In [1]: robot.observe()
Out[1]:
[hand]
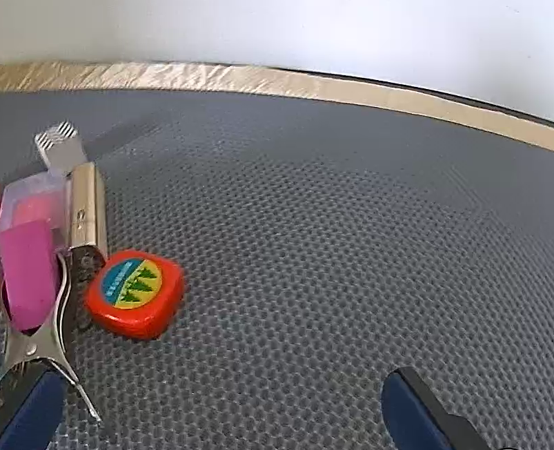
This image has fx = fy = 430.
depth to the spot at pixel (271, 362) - 0.19m
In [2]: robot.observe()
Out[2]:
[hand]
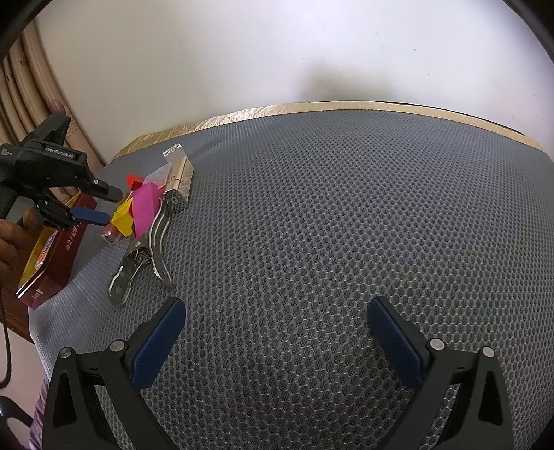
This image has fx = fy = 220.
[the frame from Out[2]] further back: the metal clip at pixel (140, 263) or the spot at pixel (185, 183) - The spot at pixel (185, 183)
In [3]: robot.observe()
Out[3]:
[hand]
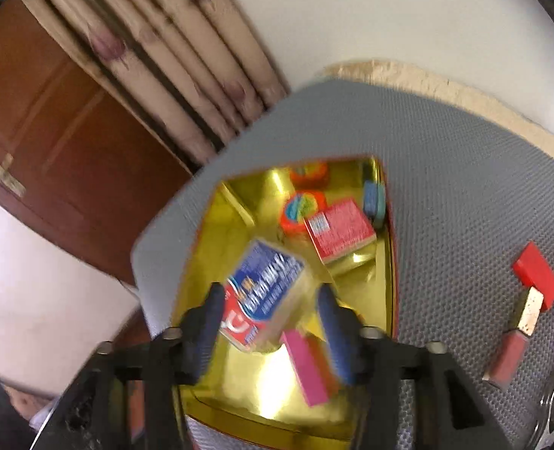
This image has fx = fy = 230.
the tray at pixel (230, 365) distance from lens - 0.20m
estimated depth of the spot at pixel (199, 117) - 0.59m
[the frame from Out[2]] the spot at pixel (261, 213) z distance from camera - 0.19m
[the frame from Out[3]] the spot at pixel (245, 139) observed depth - 0.42m
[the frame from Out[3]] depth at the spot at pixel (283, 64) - 0.58m
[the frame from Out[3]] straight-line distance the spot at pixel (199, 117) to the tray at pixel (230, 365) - 0.61m
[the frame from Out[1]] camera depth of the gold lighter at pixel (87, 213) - 0.22m
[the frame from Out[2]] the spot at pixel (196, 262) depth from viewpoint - 0.17m
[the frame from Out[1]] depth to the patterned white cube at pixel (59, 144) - 0.26m
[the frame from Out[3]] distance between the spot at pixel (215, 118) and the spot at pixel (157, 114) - 0.16m
